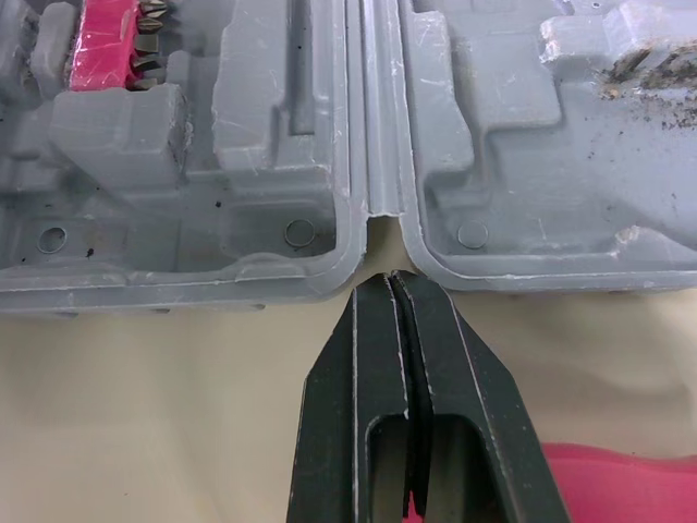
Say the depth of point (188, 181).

Close to 11.4 cm.

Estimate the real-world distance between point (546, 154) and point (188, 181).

9.5 cm

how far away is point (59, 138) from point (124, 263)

Close to 3.4 cm.

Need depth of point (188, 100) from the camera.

Estimated at 11.8 cm.

